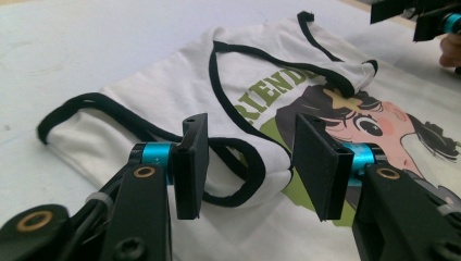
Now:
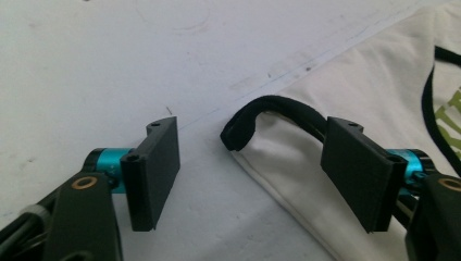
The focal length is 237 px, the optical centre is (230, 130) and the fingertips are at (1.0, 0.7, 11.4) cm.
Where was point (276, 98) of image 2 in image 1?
[90, 96]
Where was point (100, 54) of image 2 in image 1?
out of view
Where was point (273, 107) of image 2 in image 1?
[87, 104]
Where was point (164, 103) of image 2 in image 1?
[4, 124]
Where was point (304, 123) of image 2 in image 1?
[111, 113]
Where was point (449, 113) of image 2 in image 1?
[252, 96]
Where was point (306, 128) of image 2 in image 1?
[113, 117]
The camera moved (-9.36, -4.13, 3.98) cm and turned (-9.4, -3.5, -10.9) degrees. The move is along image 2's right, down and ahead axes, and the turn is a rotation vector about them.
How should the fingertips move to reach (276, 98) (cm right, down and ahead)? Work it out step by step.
Same point in image 1: (90, 96)
Lens distortion: small
With the camera's turn undone = (90, 96) rotated by (9.4, 3.5, 10.9) degrees = (116, 32)
Parallax in x = 116 - 276 = -160 px
Pixels from centre = 116 - 230 = -114 px
Depth = (focal length * move right - pixels from centre * move ahead) / parallax = (237 * (-9.36) - (-114) * 3.98) / (-160) = (-2218.32 - (-453.72)) / (-160) = -1764.6 / (-160) = 11.0 cm
Right of the camera = (x - centre x) * depth / focal length = (276 - 230) * 11.0 / 237 = 2.1 cm
Down from the camera = (y - centre y) * depth / focal length = (98 - 130) * 11.0 / 237 = -1.5 cm
From the fingertips = (right, down, depth) - fingertips = (2.1, -1.5, 11.0) - (1.0, 0.7, 11.4) = (1.1, -2.2, -0.4) cm
If I closed now, would that point be between the fingertips? no
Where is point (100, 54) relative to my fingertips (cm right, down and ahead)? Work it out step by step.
Same point in image 1: out of view, so can't triangulate
Depth ~ 12.9 cm
Right of the camera = (x - centre x) * depth / focal length = (100 - 230) * 12.9 / 237 = -7.1 cm
Down from the camera = (y - centre y) * depth / focal length = (54 - 130) * 12.9 / 237 = -4.1 cm
From the fingertips = (right, down, depth) - fingertips = (-7.1, -4.1, 12.9) - (1.0, 0.7, 11.4) = (-8.1, -4.8, 1.5) cm
If I closed now, would that point be between the fingertips? no
